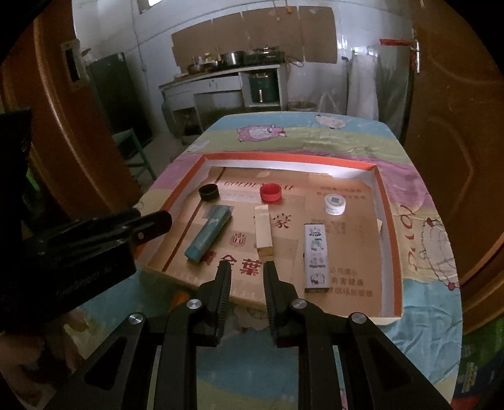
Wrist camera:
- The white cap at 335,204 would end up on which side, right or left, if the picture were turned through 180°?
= left
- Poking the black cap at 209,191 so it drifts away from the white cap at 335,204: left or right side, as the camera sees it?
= right
